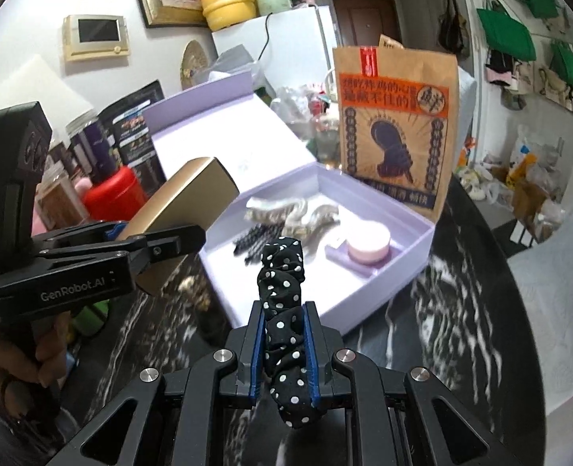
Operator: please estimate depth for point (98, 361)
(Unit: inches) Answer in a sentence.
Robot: Seen from the camera, point (98, 361) lies at a depth of 9.2 in.
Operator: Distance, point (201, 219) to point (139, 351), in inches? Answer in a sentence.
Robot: The 3D distance between point (201, 219) and point (139, 351) comes to 8.7 in.
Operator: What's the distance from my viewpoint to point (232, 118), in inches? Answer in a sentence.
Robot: The distance between the lens and point (232, 118) is 16.0 in.
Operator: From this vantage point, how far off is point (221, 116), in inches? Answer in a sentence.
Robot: Along the camera's viewing axis, point (221, 116) is 16.1 in out.
